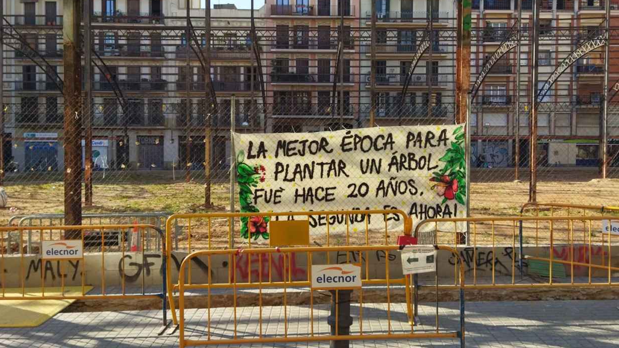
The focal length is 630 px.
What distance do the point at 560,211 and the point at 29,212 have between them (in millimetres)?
14332

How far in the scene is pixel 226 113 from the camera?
112ft

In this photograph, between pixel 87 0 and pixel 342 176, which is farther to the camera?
pixel 87 0

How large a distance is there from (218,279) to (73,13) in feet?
15.5

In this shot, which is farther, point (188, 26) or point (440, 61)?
point (440, 61)

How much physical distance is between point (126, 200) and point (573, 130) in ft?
119

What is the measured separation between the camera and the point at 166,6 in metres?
44.9

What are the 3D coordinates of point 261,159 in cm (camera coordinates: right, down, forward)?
(-61, -18, 819)

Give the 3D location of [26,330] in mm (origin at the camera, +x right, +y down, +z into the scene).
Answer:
(-3050, 1690, 7105)

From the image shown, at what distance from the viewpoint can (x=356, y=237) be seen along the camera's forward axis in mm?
11753

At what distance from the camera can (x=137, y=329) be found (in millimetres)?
7136

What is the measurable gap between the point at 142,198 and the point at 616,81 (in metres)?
33.3

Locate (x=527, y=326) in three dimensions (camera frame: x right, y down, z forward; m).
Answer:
(2.39, 1.67, 6.88)

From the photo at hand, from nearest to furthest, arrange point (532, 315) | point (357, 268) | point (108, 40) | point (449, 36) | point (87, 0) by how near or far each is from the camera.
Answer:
point (357, 268)
point (532, 315)
point (87, 0)
point (449, 36)
point (108, 40)

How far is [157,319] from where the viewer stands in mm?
7484

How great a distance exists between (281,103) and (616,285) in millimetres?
31485

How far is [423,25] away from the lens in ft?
137

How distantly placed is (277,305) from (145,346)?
6.37 ft

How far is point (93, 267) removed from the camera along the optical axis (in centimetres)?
877

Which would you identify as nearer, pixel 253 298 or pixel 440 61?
pixel 253 298

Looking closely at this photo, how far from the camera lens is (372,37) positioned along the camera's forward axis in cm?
2058

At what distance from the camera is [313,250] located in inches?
228

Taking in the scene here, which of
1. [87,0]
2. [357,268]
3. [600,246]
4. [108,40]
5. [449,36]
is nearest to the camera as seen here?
[357,268]
